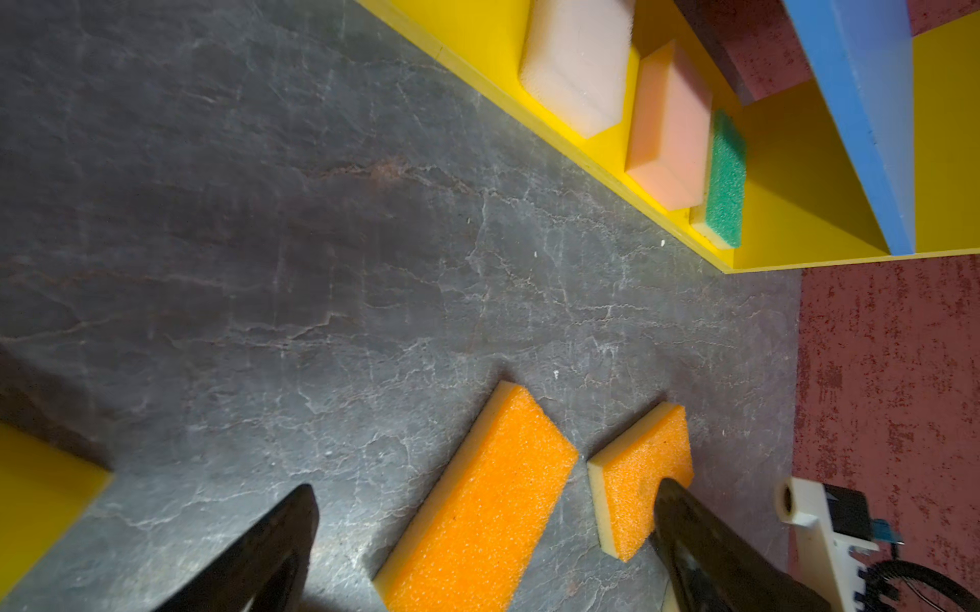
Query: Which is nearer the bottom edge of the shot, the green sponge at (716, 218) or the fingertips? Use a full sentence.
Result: The fingertips are closer to the bottom edge than the green sponge at (716, 218).
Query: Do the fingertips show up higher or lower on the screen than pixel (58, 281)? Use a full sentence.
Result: In the photo, the fingertips appear lower than pixel (58, 281).
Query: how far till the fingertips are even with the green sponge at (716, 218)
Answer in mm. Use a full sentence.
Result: Along the gripper's pointing direction, the green sponge at (716, 218) lies ahead of the fingertips by 266 millimeters.
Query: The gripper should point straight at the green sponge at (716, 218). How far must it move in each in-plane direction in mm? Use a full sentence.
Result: In its own frame, the gripper should go toward the green sponge at (716, 218) by 224 millimeters right and 8 millimeters up.
